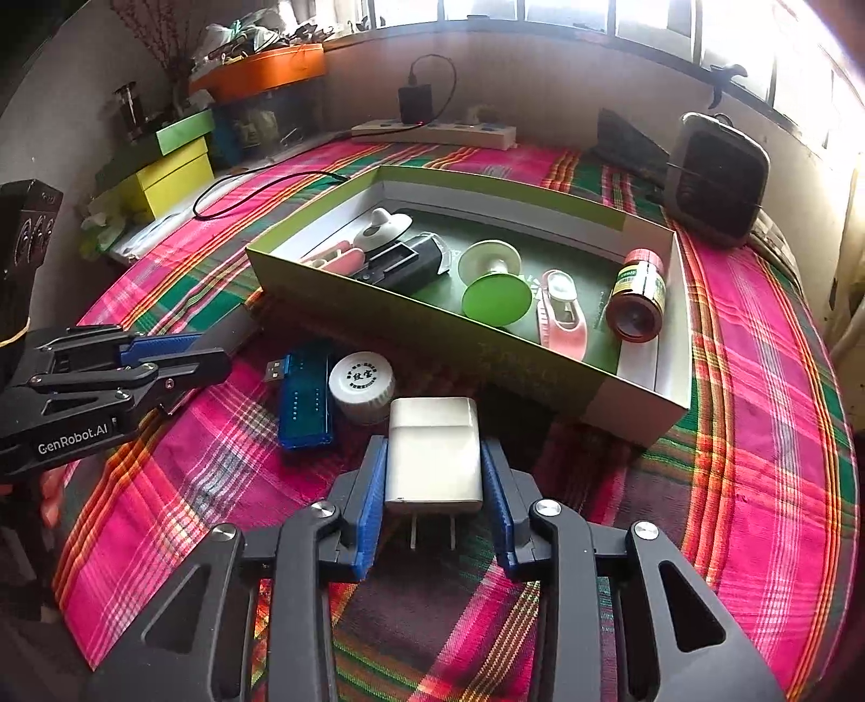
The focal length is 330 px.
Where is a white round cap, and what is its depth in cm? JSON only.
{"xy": [360, 380], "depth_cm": 13.0}
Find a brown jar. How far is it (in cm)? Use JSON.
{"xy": [638, 297], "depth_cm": 13.6}
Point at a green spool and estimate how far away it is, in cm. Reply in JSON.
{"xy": [494, 291], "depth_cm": 14.8}
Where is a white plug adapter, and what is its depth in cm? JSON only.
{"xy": [436, 451], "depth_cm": 11.0}
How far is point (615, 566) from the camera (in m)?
0.062
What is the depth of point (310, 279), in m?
0.157
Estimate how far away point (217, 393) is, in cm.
15.1
